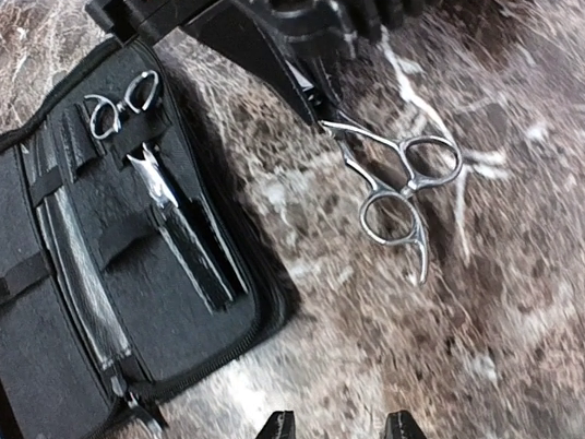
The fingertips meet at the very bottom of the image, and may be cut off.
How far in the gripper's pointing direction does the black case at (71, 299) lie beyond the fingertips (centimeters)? 8.3 cm.
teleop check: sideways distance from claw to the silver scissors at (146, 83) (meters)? 0.116 m left.
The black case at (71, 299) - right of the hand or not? No.
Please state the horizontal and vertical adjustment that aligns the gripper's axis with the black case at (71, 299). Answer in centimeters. 15.8 cm left, then 2.2 cm down.
